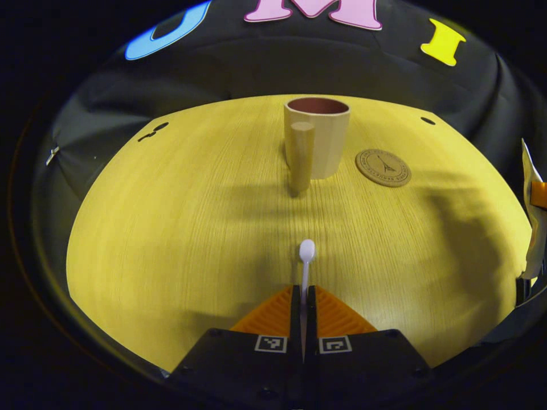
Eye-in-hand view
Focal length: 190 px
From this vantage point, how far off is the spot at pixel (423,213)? 0.182 metres
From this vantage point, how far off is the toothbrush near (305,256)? 0.156 metres
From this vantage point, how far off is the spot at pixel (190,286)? 0.164 metres
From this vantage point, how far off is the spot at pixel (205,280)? 0.167 metres
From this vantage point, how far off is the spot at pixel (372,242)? 0.172 metres
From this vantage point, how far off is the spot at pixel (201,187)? 0.249 metres
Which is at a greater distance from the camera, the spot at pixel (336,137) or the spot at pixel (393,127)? The spot at pixel (393,127)
